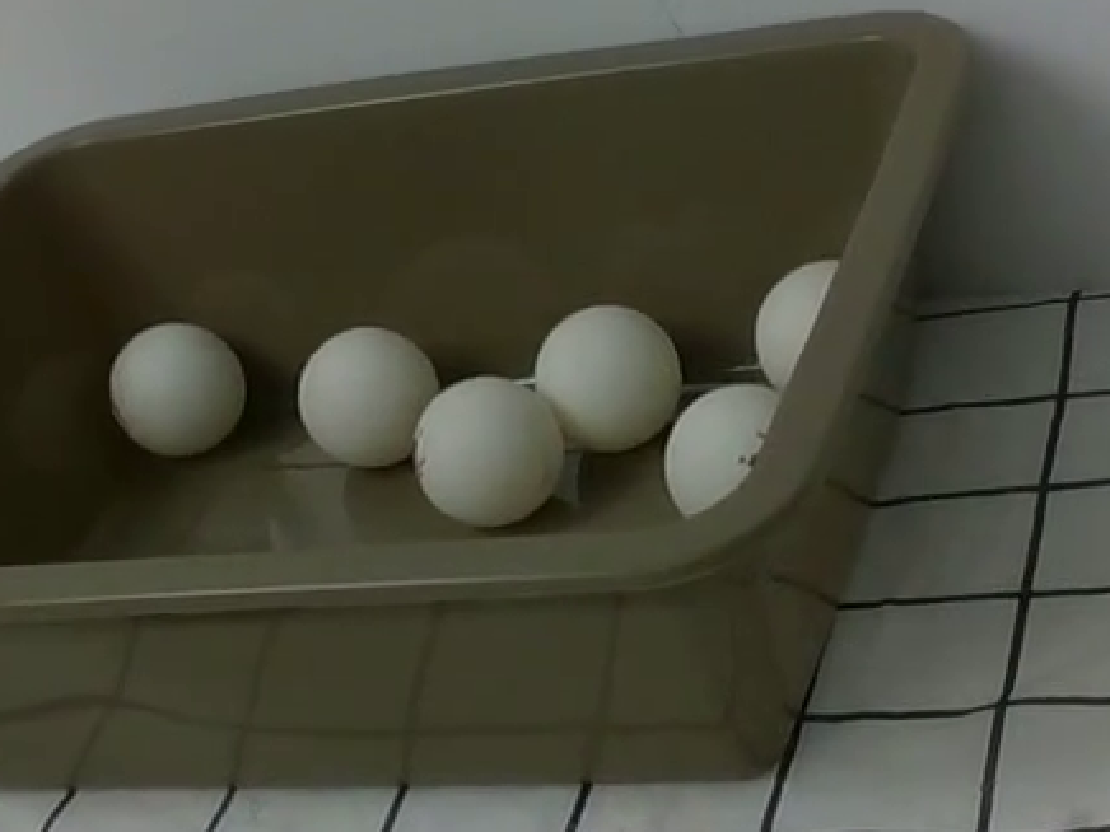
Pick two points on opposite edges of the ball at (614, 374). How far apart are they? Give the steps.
True size ≈ 3.6 cm
Edge pixels: (556, 411), (670, 339)
Apparent size = √((670 - 556)² + (411 - 339)²) = 135 px
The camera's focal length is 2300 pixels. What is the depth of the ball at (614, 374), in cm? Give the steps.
Depth = focal length · true size / apparent size = 2300 · 3.6 / 135 = 61.3 cm
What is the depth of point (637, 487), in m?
0.61
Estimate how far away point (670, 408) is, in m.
0.63
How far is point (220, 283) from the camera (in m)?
0.69
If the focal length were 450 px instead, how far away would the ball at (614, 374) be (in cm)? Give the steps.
Depth = focal length · true size / apparent size = 450 · 3.6 / 135 = 12.0 cm
